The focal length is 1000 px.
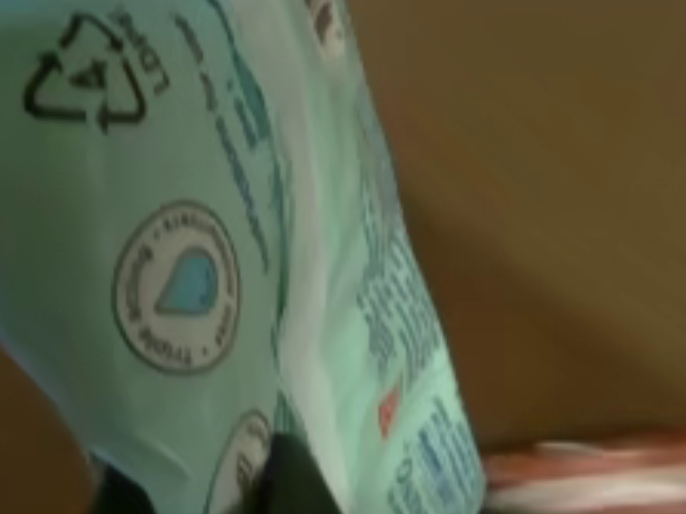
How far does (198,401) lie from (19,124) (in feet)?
0.09

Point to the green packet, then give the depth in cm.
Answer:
(179, 173), 7.7 cm

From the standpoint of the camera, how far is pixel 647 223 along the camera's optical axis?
2.123ft

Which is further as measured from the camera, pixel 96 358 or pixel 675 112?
pixel 675 112

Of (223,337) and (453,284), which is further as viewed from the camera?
(453,284)

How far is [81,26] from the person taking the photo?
7.0 cm

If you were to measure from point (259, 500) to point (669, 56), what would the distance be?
52.7 centimetres

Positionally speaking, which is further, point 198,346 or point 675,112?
point 675,112

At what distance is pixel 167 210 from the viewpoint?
0.250ft

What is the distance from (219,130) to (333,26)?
0.04 metres

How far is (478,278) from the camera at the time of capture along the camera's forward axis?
758 mm

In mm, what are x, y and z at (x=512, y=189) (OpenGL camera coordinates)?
(113, 48, -705)

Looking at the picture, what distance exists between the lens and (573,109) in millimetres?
628

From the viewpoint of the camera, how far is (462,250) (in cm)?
77.1

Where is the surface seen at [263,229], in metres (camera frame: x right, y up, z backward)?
(-0.007, 0.002, -0.087)

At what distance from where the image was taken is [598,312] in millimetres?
725

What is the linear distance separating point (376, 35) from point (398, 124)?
0.07 metres

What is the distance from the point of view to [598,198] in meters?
0.66
